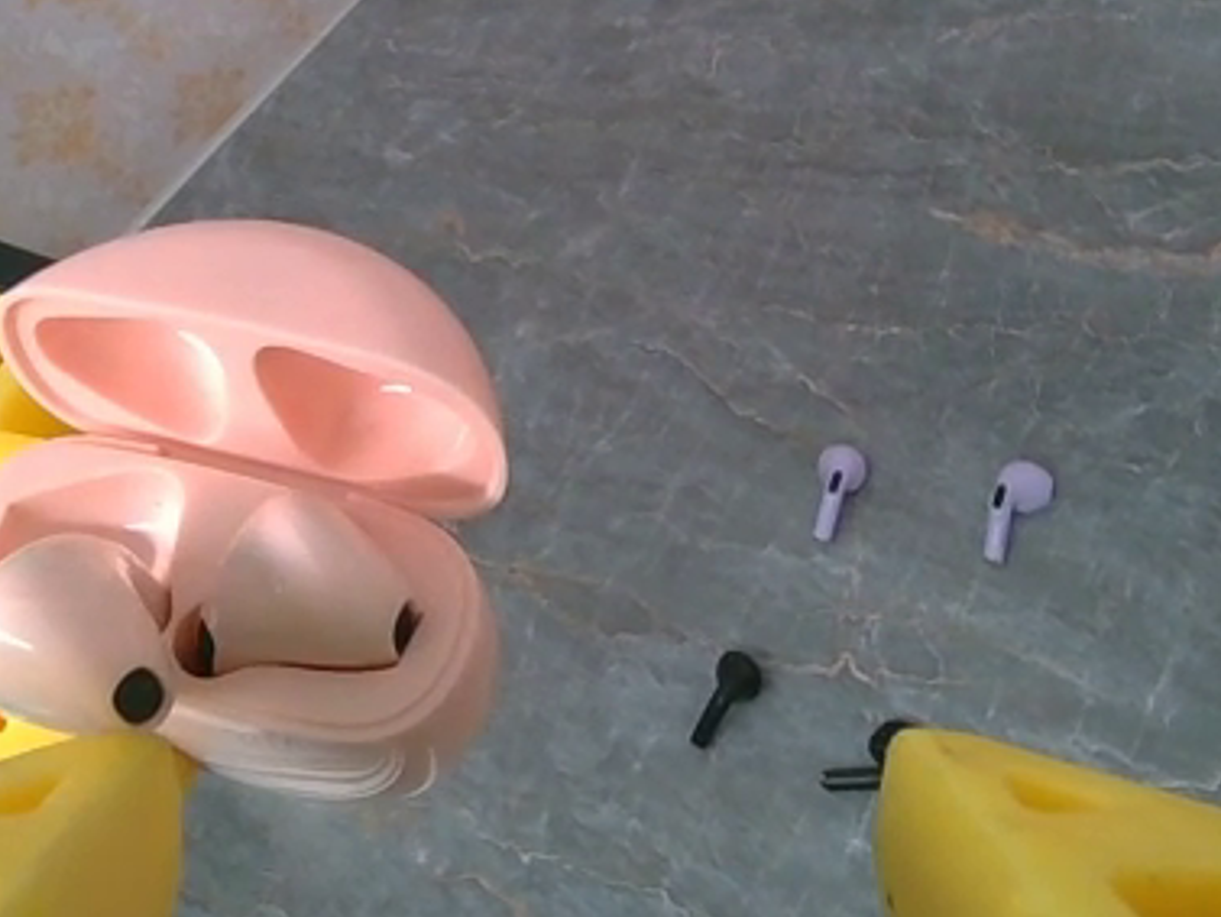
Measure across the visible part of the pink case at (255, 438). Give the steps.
Real size ≈ 4.5 cm
Opposite edges: (189, 753), (301, 227)
Size in the image = √((301 - 189)² + (753 - 227)²) = 538 px
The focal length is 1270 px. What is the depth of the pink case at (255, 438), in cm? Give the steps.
Distance = focal length × real size / size in the image = 1270 × 4.5 / 538 = 10.6 cm
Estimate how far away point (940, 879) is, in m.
0.08
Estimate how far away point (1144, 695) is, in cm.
35.2
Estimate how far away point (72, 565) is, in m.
0.10
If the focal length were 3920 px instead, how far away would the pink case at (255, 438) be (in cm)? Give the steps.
Distance = focal length × real size / size in the image = 3920 × 4.5 / 538 = 32.8 cm
